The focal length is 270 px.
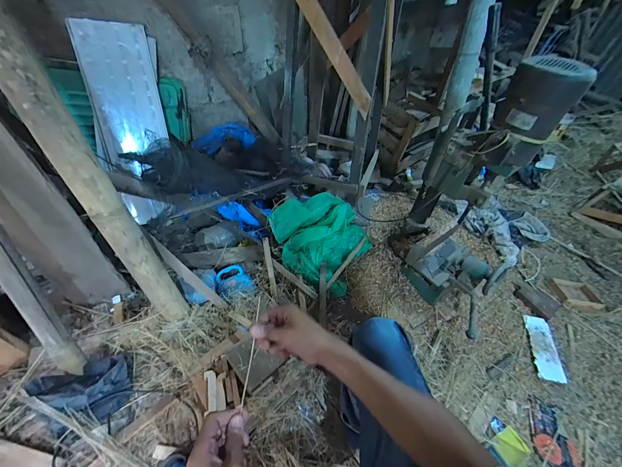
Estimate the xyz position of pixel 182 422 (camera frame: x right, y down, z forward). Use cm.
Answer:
(-35.5, 52.3, 74.7)

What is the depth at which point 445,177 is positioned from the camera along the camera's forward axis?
0.813 m

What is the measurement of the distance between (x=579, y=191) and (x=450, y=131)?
1.639 m

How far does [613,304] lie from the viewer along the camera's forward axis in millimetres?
1110

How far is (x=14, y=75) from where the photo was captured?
51.8cm

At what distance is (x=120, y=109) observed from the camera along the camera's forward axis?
0.968 metres

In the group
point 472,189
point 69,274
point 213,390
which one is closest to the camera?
point 213,390

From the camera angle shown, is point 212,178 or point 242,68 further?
point 242,68

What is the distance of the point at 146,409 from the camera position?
756 mm

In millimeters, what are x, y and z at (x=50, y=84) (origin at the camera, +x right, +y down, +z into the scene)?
(-544, -310, 562)

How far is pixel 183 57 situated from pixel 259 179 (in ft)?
1.920

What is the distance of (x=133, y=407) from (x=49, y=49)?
3.713ft

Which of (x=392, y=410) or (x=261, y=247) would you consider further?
(x=261, y=247)

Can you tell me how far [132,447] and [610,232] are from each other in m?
2.110

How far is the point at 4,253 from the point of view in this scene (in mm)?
622

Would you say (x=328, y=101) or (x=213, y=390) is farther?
(x=328, y=101)

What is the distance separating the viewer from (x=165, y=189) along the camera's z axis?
0.936 metres

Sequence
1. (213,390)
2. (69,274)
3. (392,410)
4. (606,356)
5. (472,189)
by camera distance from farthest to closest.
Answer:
(606,356) → (69,274) → (472,189) → (213,390) → (392,410)

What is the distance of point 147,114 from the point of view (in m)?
1.004

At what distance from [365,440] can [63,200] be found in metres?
0.947

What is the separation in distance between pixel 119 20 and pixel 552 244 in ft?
6.686

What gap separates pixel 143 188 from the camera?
0.963 metres

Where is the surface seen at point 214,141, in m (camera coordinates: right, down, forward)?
(-0.469, -0.448, 1.314)
